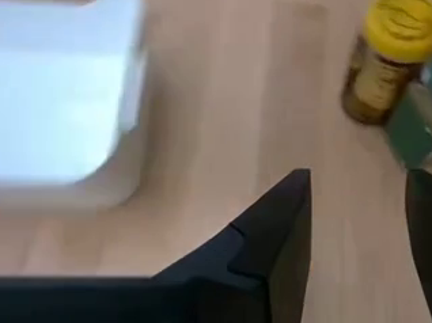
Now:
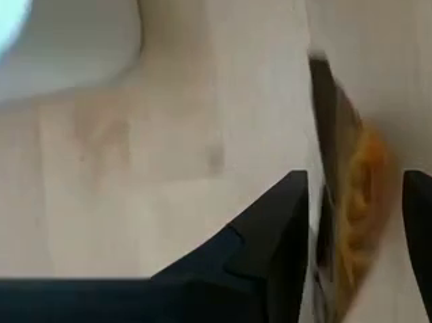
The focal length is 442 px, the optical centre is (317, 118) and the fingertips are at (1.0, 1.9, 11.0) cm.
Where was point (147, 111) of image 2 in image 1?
[123, 236]
